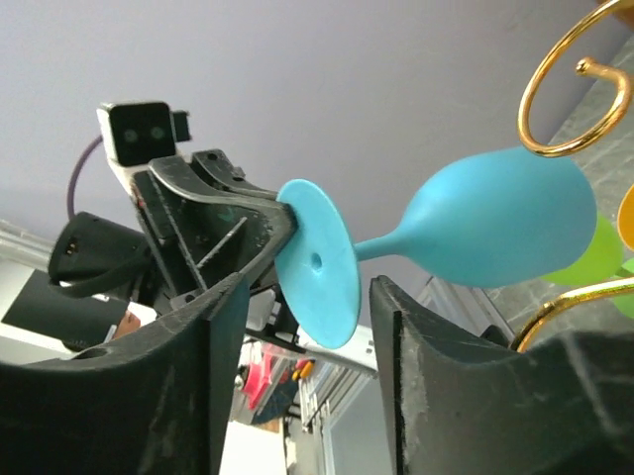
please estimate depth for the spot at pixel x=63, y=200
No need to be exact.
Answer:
From where the picture was taken, the spot at pixel x=63, y=200 is about 63 centimeters away.
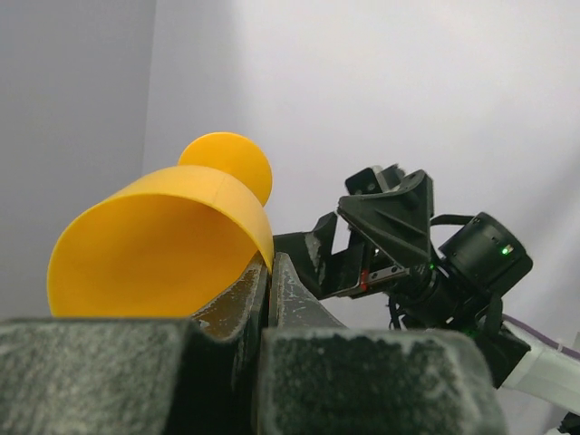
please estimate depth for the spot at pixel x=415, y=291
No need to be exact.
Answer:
From where the picture was taken, the spot at pixel x=415, y=291 is about 33 centimeters away.
